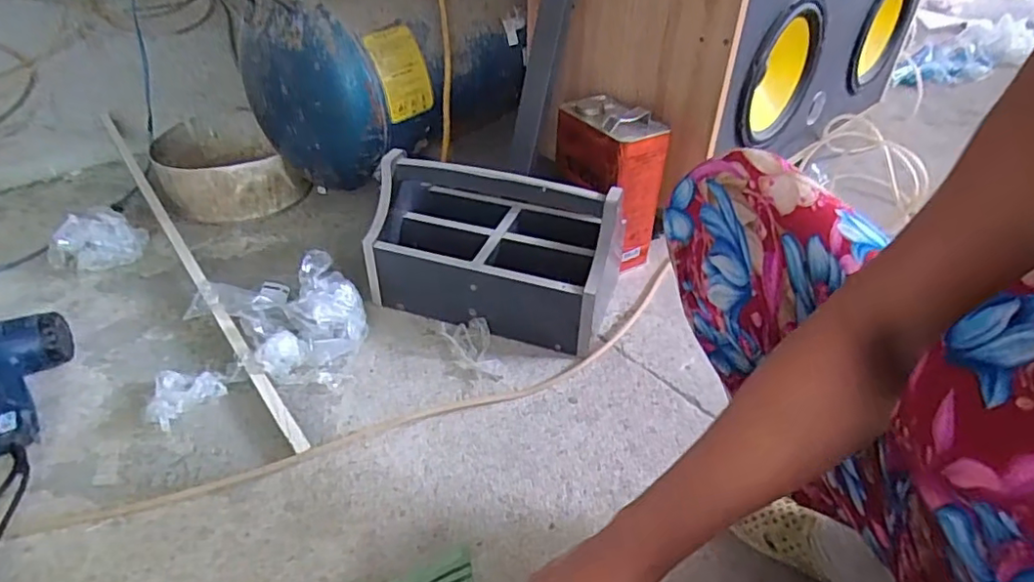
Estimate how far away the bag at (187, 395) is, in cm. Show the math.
Edges: (149, 420), (221, 374)
Physical size: about 10.8 cm
Size in pixels = sqrt((221 - 149)^2 + (420 - 374)^2) = 85 px
Focal length: about 600 px
Depth = focal length * physical size / size in pixels = 600 * 10.8 / 85 = 76.2 cm
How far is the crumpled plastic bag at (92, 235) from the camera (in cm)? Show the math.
Edges: (50, 239), (149, 239)
Physical size: about 16.0 cm
Size in pixels = 149 - 50 = 99 px
Depth = focal length * physical size / size in pixels = 600 * 16.0 / 99 = 97.0 cm
